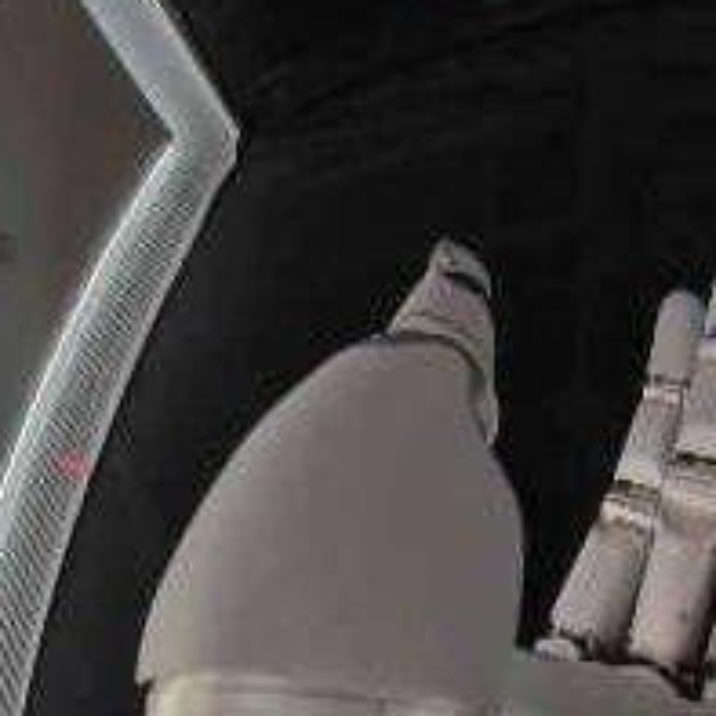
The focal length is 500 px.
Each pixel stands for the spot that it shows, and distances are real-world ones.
The estimated distance from point (565,488) to point (590,99) is 0.72 m.
Measured from the camera, point (223,285) is 1.57 m away.
Comparing point (176,16) and point (565,488), the more distant object is point (176,16).
From point (594,383) to point (278,248) it is 1.00 m.
